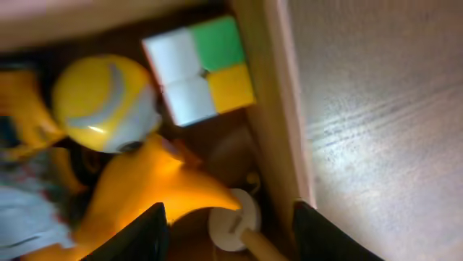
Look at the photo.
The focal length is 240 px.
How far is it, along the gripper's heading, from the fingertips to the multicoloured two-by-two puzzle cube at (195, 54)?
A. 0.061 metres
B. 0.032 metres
A
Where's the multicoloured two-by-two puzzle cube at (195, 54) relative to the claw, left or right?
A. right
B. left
B
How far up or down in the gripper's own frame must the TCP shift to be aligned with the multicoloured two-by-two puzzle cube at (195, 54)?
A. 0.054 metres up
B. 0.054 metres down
A
